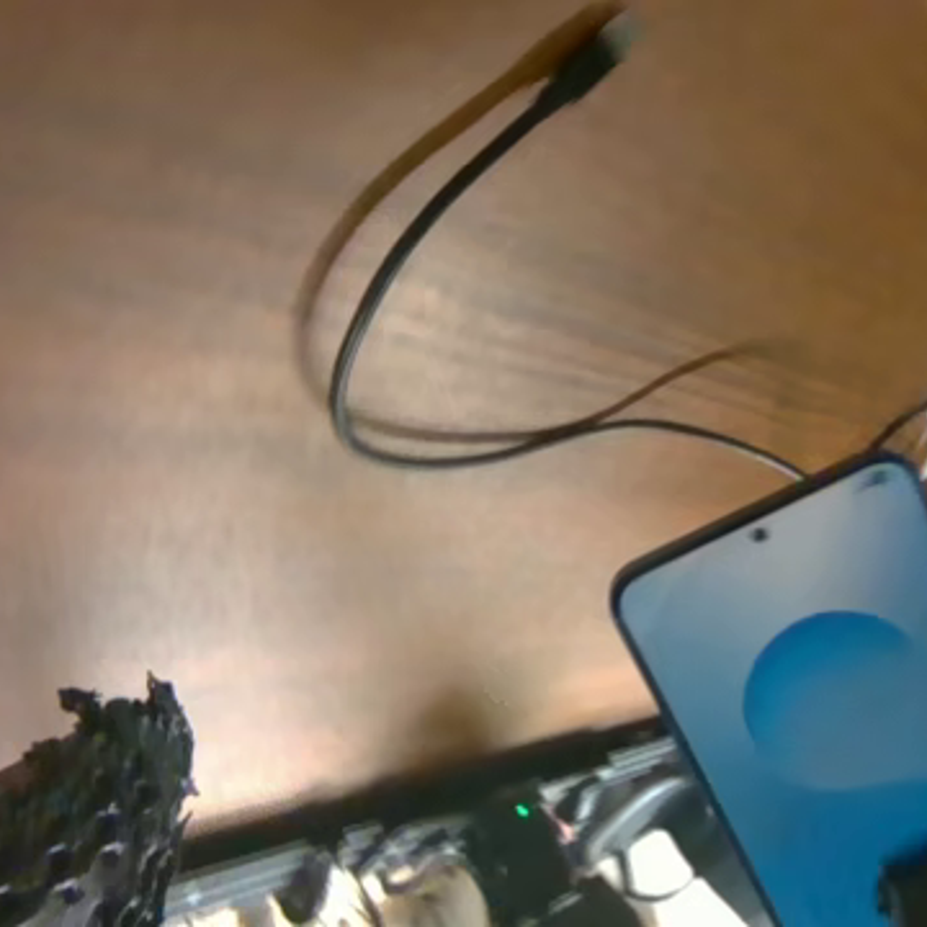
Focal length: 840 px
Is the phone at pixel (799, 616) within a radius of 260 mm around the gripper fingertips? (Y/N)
Y
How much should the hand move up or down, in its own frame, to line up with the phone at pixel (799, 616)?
40 mm down
